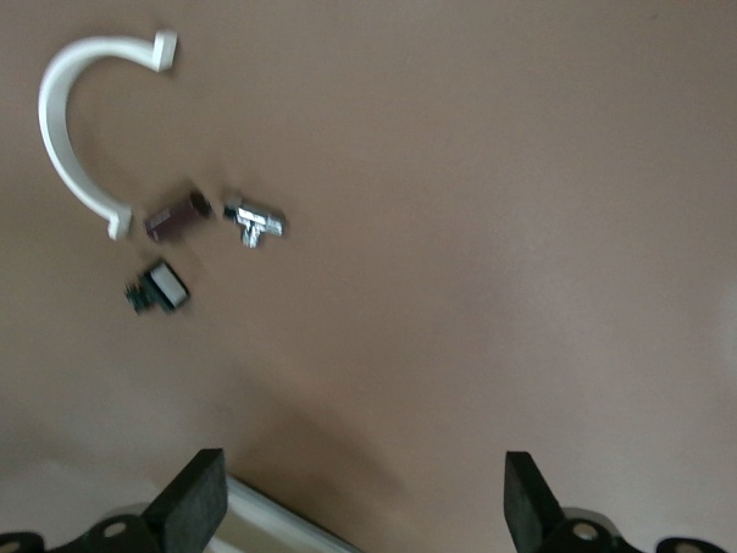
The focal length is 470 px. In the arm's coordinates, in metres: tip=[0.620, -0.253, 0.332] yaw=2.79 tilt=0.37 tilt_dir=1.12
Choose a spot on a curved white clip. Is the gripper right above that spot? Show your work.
Curved white clip: pixel (86, 51)
Where the gripper would land: (395, 211)
Offset right in the image ~ -0.261 m
Offset up in the image ~ 0.145 m
Image right, in the arm's axes = (cos(yaw), sin(yaw)) = (cos(2.79), sin(2.79)) = (-0.939, 0.344)
Image up, in the arm's axes = (-sin(yaw), cos(yaw)) = (-0.344, -0.939)
Move = offset right * image right + offset up * image up = -0.261 * (-0.939, 0.344) + 0.145 * (-0.344, -0.939) = (0.195, -0.226) m
New position = tip + move = (0.620, -0.253) + (0.195, -0.226) = (0.815, -0.479) m
Length of the move = sqrt(0.195**2 + (-0.226)**2) = 0.298 m
Lined up (within 0.02 m)? 0.298 >= 0.02, so no
